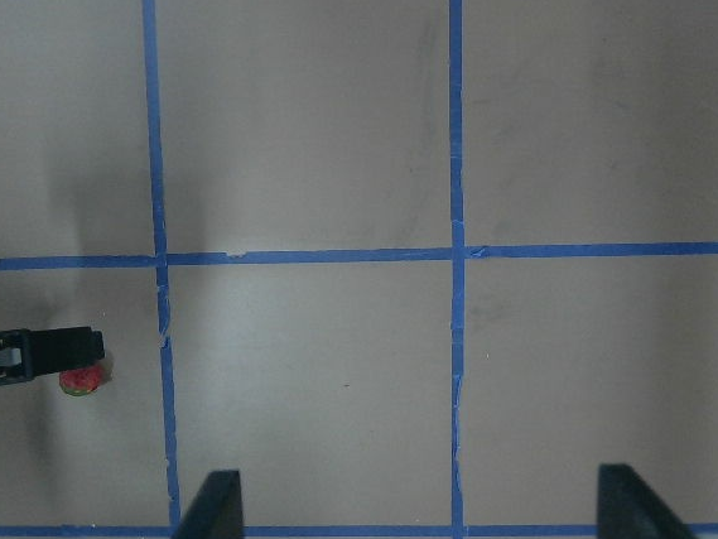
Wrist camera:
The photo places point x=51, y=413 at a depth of 50 centimetres.
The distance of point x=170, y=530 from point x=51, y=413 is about 14 centimetres.
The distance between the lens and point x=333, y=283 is 48 centimetres.
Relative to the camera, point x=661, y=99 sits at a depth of 45 centimetres.
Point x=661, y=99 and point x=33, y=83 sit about 50 centimetres from each other.
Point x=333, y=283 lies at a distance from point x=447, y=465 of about 18 centimetres.
